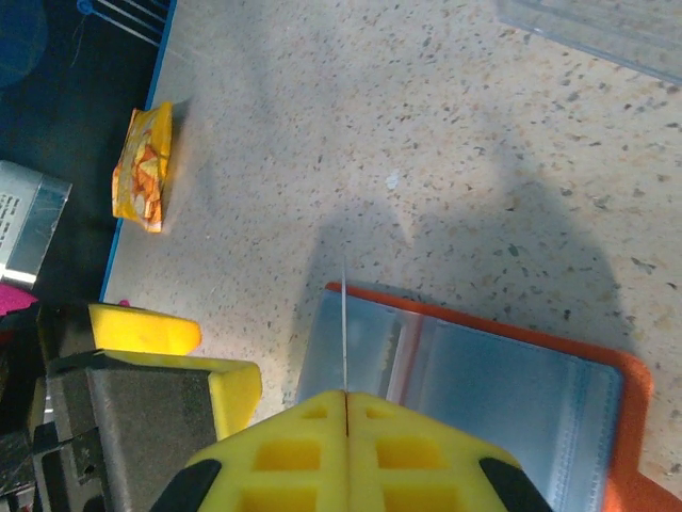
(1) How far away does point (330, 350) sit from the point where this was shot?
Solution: ~7.9 in
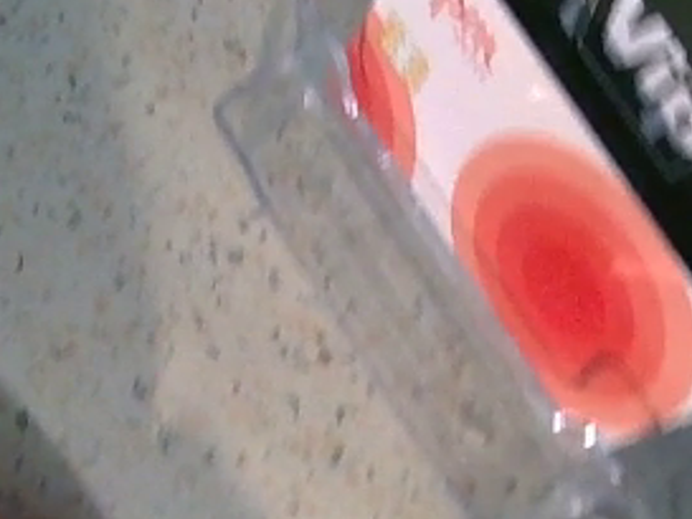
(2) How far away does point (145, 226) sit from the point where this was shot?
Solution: ~8.7 in
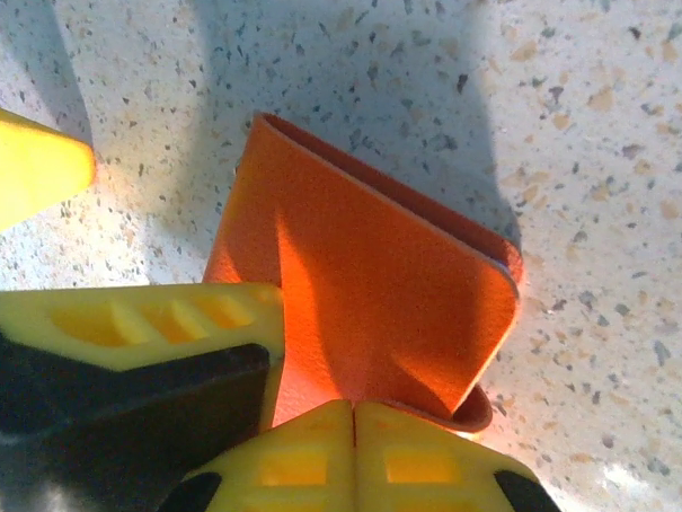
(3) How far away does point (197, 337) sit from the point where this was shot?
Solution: ~2.6 in
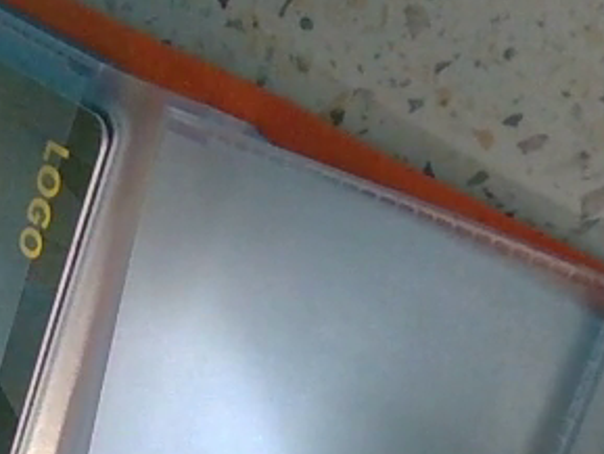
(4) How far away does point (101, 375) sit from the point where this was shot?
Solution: ~4.3 in
